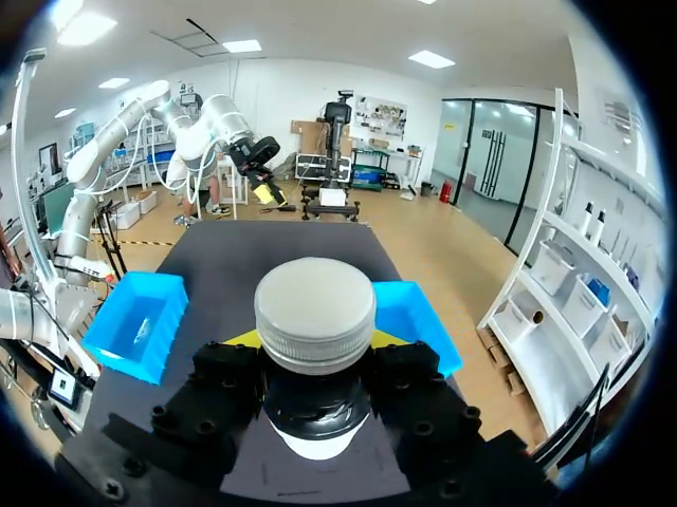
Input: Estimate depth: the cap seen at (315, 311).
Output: 7 cm.
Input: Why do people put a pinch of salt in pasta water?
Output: It seasons the pasta as it cooks.
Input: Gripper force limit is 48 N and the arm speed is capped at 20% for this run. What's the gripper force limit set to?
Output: 48 N
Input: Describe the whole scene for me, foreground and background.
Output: A black gripper holds a container with a white ribbed lid over a dark tabletop, with a blue bin on each side. Behind it is a bright lab with a white robot arm on the left and a wheeled robot-like machine near the back wall. White shelves with bins and bottles stand on the right, near some glass doors.
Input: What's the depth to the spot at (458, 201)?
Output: 371 cm.
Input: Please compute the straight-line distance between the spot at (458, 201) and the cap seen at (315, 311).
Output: 453 cm.
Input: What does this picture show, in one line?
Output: A wrist-camera view of a black gripper holding a white-lidded container above a dark table in a robotics lab.
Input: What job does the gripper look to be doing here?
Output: It seems to be picking up or moving a lidded container, perhaps to sort it into a bin.
